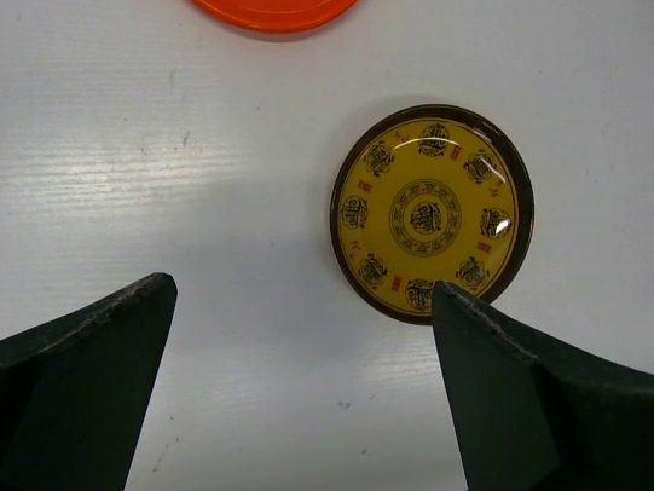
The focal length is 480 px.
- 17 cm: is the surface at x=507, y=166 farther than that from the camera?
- yes
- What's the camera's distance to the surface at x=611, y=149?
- 37.1 cm
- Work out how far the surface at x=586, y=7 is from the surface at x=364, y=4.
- 17.6 cm
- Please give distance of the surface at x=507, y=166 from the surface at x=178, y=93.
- 22.9 cm
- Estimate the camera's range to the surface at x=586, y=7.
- 35.4 cm
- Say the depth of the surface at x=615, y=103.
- 36.8 cm
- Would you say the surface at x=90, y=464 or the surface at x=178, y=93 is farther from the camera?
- the surface at x=178, y=93
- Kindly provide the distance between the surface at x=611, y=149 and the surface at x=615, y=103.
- 3.6 cm
